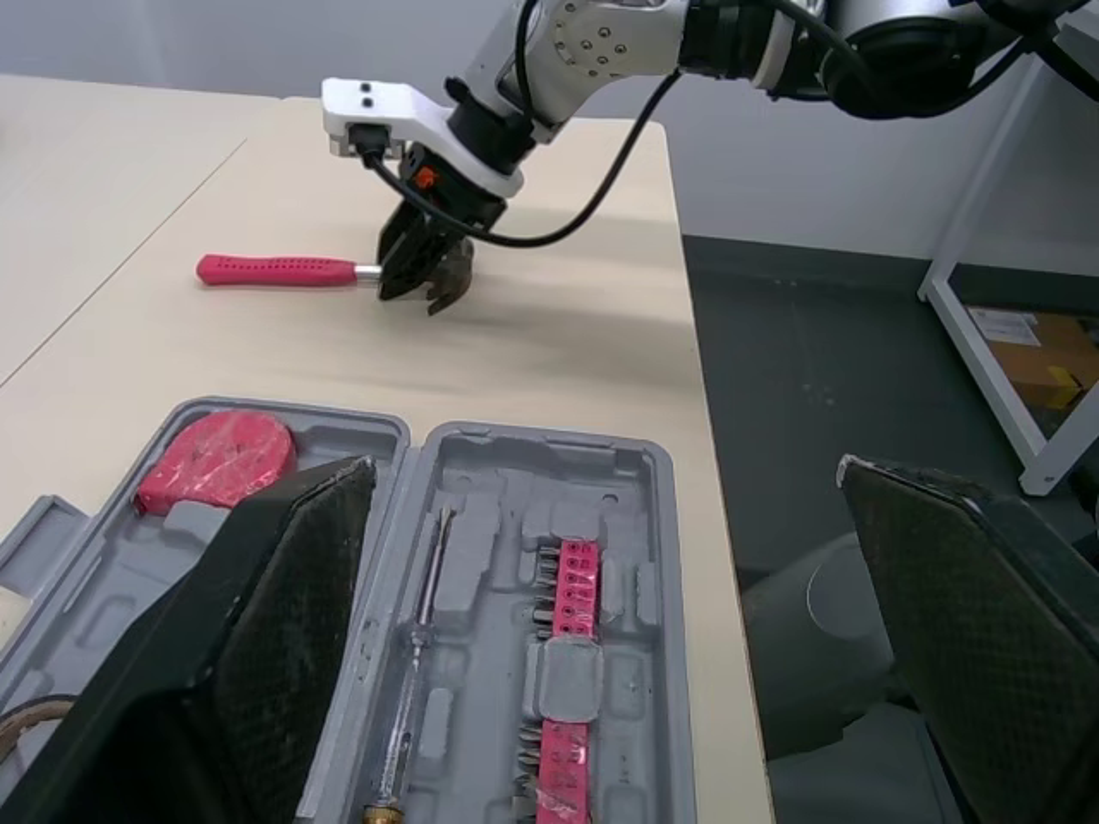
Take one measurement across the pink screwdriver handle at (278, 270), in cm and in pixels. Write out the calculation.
Real size: about 10.0 cm
Edges: (196, 270), (354, 270)
Size in pixels = 354 - 196 = 158 px
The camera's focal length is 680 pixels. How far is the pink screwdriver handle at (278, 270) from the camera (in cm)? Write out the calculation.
Depth = focal length * real size / size in pixels = 680 * 10.0 / 158 = 43.0 cm
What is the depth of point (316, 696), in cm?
7.5
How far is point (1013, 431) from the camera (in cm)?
128.1
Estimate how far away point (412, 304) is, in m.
0.429
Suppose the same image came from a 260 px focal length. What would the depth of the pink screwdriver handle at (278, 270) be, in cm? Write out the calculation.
Depth = focal length * real size / size in pixels = 260 * 10.0 / 158 = 16.5 cm
